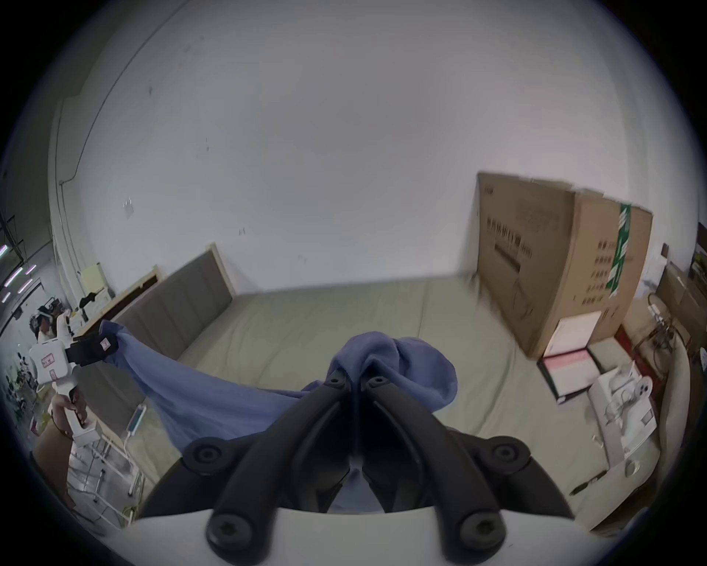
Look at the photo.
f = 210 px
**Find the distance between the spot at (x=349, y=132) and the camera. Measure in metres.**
The spot at (x=349, y=132) sits about 0.771 metres away.

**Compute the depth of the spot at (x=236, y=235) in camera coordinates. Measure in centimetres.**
That's 109.7 centimetres.

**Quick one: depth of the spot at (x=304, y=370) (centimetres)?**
Roughly 64.3 centimetres from the viewpoint.

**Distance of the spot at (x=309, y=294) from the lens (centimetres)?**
Roughly 110.5 centimetres.

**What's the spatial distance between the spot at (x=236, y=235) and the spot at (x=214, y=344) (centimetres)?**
Close to 63.7 centimetres.

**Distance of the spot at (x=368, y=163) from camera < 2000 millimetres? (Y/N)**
Y.

